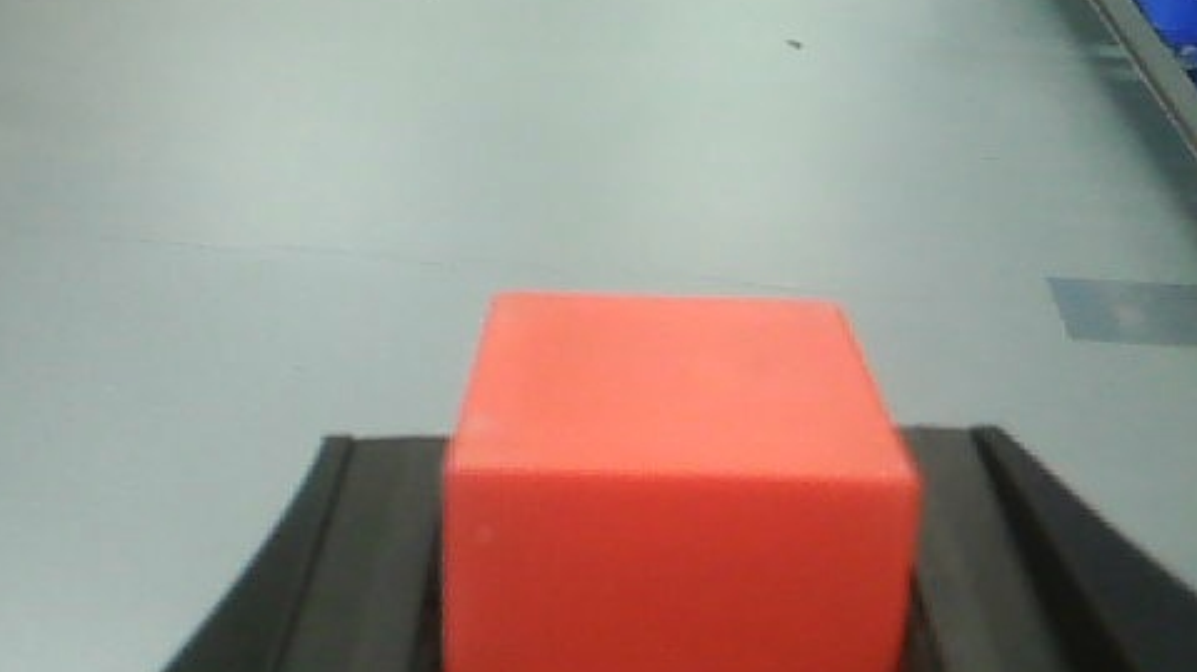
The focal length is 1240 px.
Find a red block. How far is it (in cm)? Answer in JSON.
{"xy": [685, 490], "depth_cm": 8.3}
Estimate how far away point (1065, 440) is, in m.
1.50
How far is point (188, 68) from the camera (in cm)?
218.9
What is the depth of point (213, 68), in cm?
219.1
